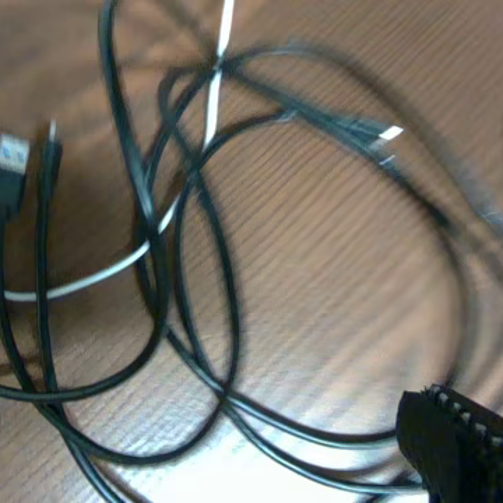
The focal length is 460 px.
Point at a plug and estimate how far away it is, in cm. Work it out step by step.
Position in the image: (7, 183)
Edges: (2, 213), (17, 138)
Size in pixels = sqrt((17 - 2)**2 + (213 - 138)**2) = 76 px
Real size ~ 3.4 cm
Depth = focal length * real size / size in pixels = 460 * 3.4 / 76 = 20.6 cm
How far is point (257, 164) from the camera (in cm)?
24.6
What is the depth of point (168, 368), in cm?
21.5
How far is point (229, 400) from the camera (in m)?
0.214
